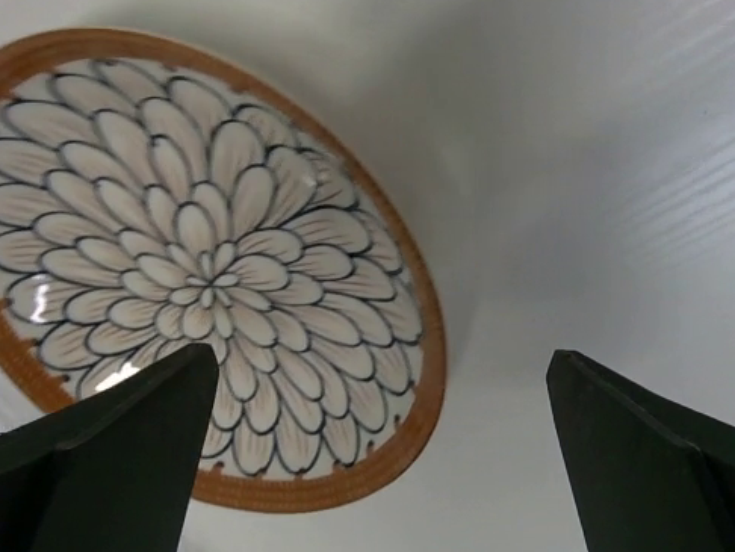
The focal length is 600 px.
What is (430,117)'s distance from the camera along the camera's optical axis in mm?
186

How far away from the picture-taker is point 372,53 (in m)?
0.181

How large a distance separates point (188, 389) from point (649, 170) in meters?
0.144

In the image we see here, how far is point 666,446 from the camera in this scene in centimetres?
8.5

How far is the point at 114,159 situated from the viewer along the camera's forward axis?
22.6cm

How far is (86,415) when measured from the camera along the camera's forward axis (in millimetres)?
99

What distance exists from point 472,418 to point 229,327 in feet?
0.360

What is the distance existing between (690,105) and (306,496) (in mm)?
207

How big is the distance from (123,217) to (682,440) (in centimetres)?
21.7

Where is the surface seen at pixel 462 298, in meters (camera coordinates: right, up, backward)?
(0.035, -0.008, -0.218)

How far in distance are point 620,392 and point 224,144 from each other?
155 millimetres

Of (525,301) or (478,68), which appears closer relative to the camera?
(478,68)

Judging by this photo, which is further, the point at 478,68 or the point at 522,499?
the point at 522,499

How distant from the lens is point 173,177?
0.224 meters

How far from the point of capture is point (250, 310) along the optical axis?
248mm

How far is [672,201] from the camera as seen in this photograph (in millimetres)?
179

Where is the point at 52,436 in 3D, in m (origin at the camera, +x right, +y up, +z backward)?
(-0.047, -0.024, -0.090)

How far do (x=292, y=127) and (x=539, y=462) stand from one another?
17.0 centimetres

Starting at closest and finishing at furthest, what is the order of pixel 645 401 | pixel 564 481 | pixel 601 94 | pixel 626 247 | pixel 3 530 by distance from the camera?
pixel 3 530
pixel 645 401
pixel 601 94
pixel 626 247
pixel 564 481

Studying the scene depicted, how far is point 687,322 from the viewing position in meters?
0.198

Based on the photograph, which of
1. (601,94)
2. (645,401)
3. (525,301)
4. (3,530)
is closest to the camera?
(3,530)

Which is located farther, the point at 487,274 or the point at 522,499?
the point at 522,499

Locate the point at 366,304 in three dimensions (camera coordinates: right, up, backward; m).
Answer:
(0.000, -0.011, -0.226)
